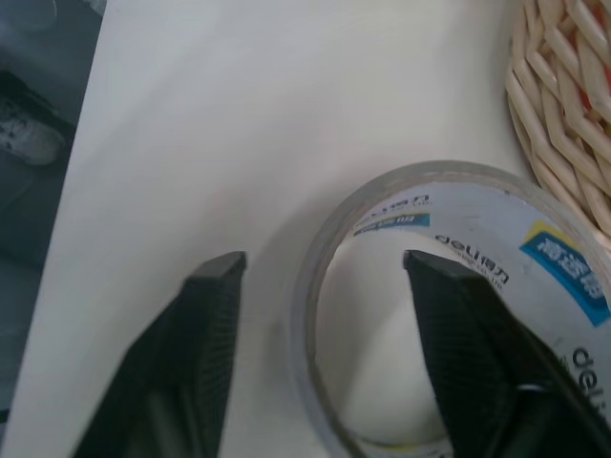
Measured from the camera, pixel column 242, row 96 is 15.4 centimetres away.
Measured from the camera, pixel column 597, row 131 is 11.9 centimetres away.
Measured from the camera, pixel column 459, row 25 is 18.2 centimetres away.
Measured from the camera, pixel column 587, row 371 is 10.5 centimetres away.
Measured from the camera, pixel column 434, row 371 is 8.4 centimetres away.
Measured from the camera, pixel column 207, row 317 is 6.8 centimetres away.
